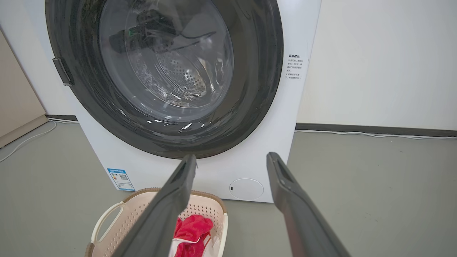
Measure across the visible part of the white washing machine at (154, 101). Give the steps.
True size ≈ 58.6 cm
Edges: (69, 101), (300, 101)
Apparent size = 300 - 69 = 231 px
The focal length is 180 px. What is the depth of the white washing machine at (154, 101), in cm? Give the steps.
Depth = focal length × true size / apparent size = 180 × 58.6 / 231 = 45.7 cm
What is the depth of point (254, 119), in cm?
40.0
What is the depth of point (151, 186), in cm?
61.5
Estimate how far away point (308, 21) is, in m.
0.311
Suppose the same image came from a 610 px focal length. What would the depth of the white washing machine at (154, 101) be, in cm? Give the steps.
Depth = focal length × true size / apparent size = 610 × 58.6 / 231 = 154.7 cm
